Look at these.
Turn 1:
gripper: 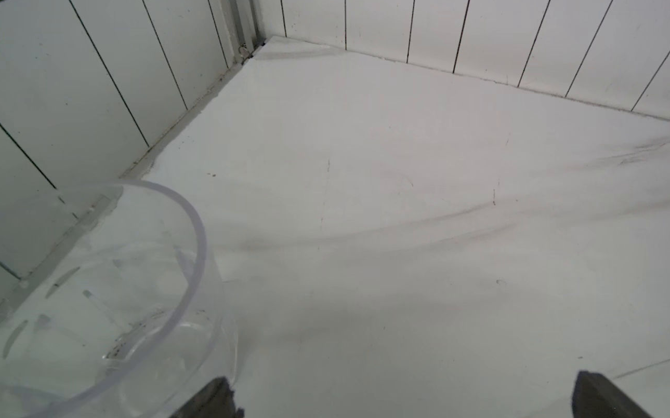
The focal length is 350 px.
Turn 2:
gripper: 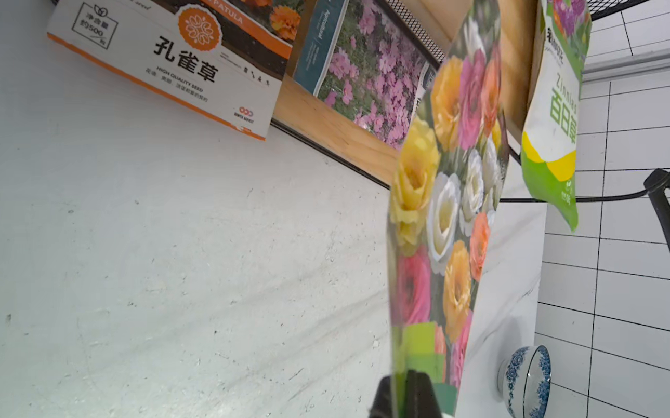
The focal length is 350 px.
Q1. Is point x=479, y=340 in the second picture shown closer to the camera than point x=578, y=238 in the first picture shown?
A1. Nope.

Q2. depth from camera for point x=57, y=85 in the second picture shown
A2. 19.6 cm.

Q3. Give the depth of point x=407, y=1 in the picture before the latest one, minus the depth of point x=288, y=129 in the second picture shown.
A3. 8.2 cm.

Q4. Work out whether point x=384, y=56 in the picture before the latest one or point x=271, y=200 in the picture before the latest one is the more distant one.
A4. Point x=384, y=56 in the picture before the latest one.

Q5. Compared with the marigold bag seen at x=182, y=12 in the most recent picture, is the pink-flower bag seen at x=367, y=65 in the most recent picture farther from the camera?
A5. Yep.

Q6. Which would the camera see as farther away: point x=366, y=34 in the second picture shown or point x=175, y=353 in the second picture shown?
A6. Point x=366, y=34 in the second picture shown.

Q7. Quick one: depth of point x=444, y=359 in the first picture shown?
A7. 18.7 cm.

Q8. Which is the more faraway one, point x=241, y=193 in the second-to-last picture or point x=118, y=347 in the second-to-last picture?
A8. Point x=241, y=193 in the second-to-last picture.

